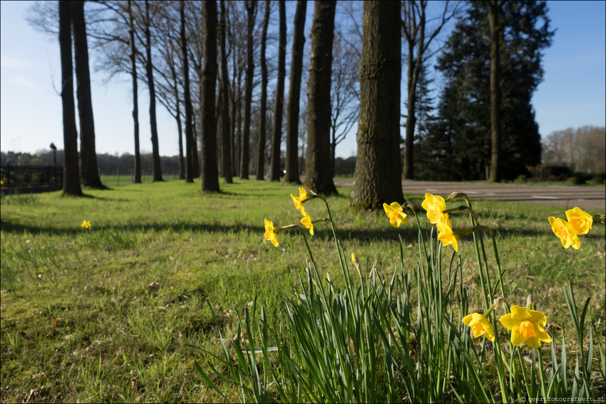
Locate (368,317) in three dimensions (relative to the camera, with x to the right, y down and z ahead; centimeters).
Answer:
(18, 32, 97)

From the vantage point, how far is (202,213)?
603 cm

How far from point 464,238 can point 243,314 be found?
2831 mm

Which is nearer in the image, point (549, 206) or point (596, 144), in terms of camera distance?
point (549, 206)

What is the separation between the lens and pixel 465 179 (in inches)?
944

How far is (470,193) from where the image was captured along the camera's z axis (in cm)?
950

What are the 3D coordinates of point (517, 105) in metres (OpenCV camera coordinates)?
(12.11, -5.49, 19.94)

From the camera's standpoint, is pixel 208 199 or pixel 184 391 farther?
pixel 208 199

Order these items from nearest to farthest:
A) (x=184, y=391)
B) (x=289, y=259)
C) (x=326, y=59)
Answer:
(x=184, y=391)
(x=289, y=259)
(x=326, y=59)

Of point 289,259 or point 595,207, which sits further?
point 595,207

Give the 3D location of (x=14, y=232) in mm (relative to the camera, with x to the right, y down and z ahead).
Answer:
(-4130, 436, 5043)

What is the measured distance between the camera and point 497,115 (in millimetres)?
15484

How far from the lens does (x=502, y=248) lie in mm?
3410

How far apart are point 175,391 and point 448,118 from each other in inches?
1104

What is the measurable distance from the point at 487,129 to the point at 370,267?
72.4 feet

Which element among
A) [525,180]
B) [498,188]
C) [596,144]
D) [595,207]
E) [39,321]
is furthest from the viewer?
[596,144]

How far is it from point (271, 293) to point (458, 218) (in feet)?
11.3

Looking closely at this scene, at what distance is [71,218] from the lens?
6.36m

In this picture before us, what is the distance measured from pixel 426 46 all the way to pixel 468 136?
22.5 feet

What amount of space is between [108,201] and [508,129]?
20568mm

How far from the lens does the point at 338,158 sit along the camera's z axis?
49406mm

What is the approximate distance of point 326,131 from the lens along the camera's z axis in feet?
26.9

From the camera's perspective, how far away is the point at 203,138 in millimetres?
9914
